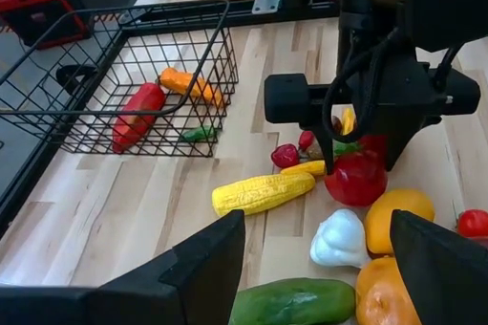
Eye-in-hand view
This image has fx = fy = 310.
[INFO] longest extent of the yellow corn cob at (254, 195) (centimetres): 11.9
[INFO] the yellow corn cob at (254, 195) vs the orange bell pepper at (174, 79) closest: yellow corn cob
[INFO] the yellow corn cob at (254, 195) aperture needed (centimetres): 3.7
